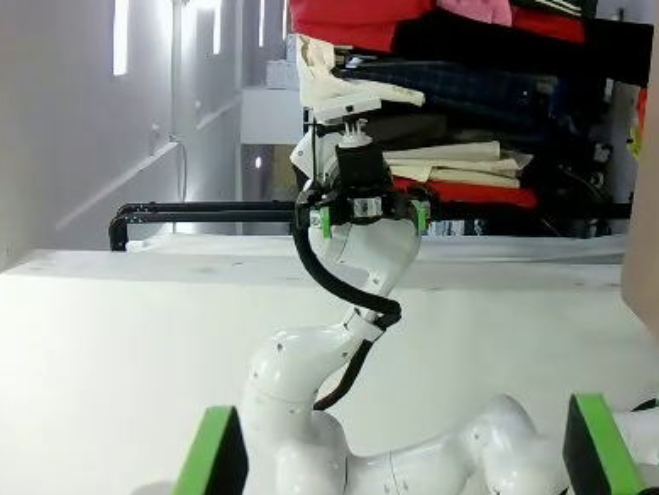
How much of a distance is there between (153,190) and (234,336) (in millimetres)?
1996

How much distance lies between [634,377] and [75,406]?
2.117 metres

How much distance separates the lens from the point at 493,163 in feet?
6.491

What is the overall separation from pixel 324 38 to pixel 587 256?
1306 mm

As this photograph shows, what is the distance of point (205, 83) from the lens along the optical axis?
4.866 metres

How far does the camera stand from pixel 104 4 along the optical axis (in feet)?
9.085

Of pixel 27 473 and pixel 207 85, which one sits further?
pixel 207 85

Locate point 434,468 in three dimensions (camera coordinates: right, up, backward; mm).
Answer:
(158, -345, -902)

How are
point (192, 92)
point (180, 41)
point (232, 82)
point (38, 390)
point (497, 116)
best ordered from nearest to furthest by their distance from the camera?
1. point (497, 116)
2. point (38, 390)
3. point (180, 41)
4. point (192, 92)
5. point (232, 82)

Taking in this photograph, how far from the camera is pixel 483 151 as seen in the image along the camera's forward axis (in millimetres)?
1960

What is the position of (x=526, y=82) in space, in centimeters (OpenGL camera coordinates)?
(62.7, 53.6, -185.7)

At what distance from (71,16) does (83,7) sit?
13.8 centimetres

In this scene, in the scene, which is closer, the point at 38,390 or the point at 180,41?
the point at 38,390

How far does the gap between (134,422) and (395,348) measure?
3.308 feet

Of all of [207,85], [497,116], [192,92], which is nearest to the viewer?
[497,116]

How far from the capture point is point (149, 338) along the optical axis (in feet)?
6.688

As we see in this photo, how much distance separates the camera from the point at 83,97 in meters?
2.695

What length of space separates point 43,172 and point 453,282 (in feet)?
5.536

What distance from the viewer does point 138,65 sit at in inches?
132.61

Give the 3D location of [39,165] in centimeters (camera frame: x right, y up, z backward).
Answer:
(-119.1, 32.7, -230.7)

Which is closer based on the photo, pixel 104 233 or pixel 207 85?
pixel 104 233

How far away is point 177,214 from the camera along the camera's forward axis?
7.278 ft

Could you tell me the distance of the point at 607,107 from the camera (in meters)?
2.990
